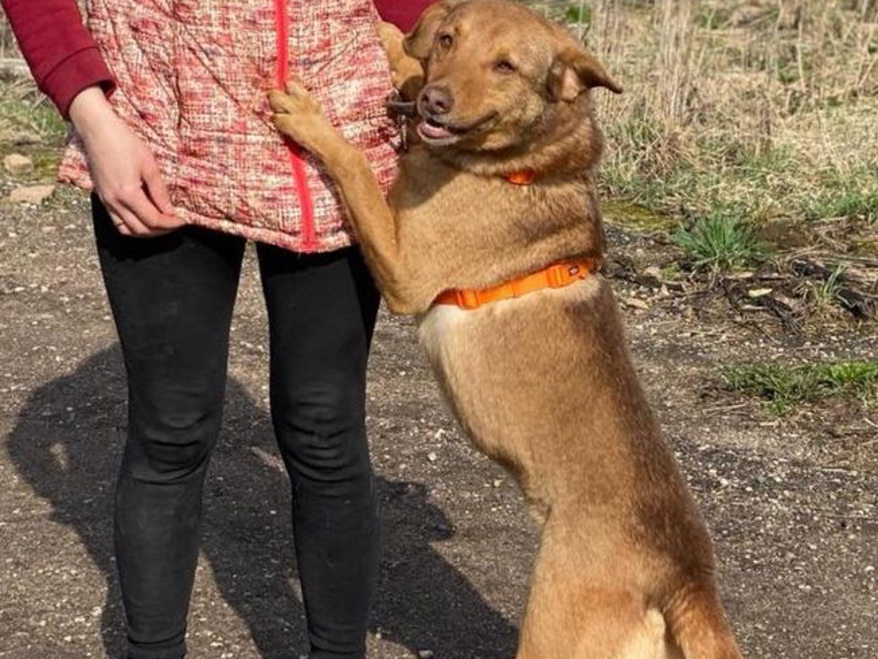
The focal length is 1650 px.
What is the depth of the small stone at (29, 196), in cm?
766.8
